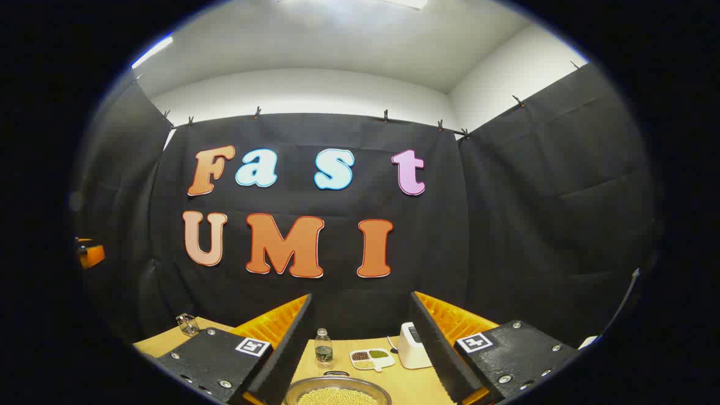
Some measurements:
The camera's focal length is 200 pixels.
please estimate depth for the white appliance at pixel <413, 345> About 0.420 meters from the camera.
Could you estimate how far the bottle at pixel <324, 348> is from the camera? The camera is 0.425 meters from the bottle at pixel <324, 348>.
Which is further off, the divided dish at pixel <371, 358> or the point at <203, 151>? The point at <203, 151> is more distant.
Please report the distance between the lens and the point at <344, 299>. The camera is 0.776 meters from the point at <344, 299>.
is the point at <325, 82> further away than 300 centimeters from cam no
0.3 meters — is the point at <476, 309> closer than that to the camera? no
